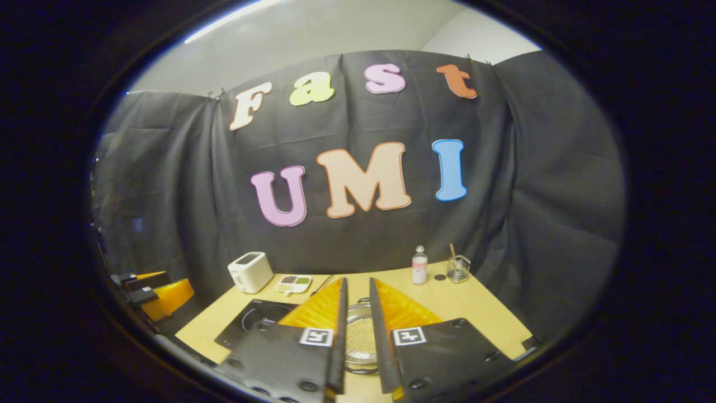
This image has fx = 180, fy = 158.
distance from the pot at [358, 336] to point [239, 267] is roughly 59.8 centimetres
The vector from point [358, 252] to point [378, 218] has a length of 20.9 centimetres.
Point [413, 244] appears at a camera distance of 79.2 centimetres.
